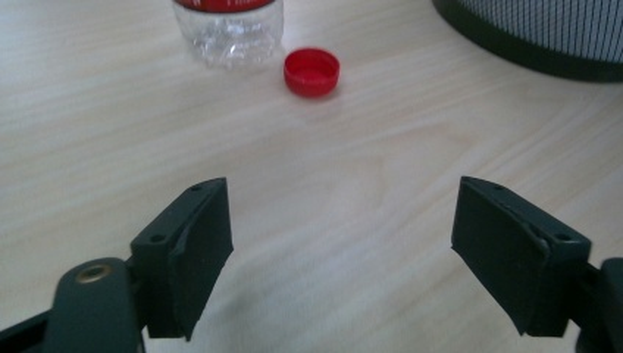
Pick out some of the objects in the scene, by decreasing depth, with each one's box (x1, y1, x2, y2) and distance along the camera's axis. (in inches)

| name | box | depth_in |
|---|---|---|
| red bottle cap | [284, 49, 339, 97] | 7.6 |
| black mesh container | [433, 0, 623, 82] | 7.5 |
| clear plastic bottle | [173, 0, 284, 68] | 7.0 |

